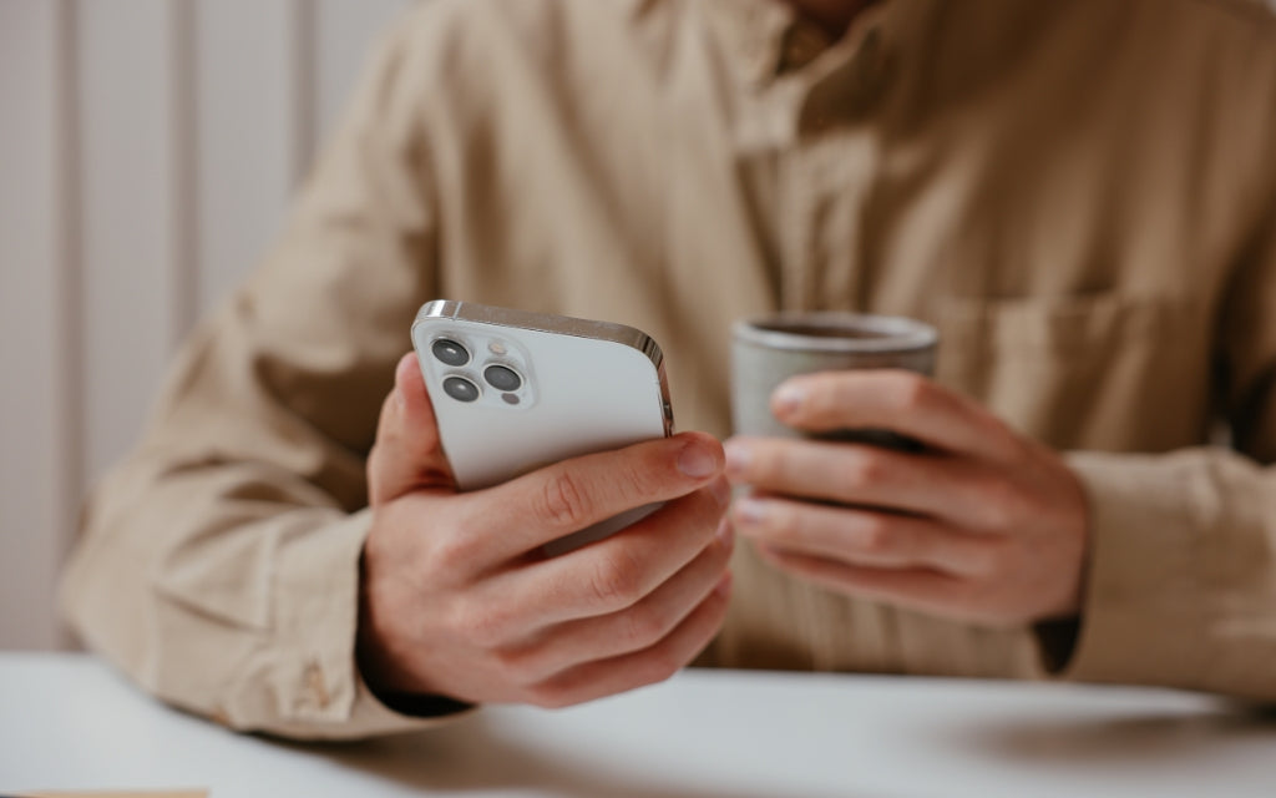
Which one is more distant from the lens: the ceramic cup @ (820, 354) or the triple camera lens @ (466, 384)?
The ceramic cup
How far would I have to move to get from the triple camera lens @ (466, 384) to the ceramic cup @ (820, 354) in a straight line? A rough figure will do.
6 inches
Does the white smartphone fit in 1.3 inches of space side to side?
No
